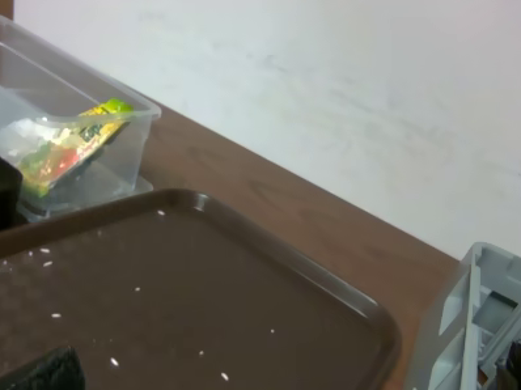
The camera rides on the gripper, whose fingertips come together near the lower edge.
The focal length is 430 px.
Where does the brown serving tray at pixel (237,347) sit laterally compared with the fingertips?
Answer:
left: 3.7 centimeters
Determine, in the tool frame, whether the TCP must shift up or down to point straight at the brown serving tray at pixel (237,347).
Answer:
down
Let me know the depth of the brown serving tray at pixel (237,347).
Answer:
about 32.7 centimeters
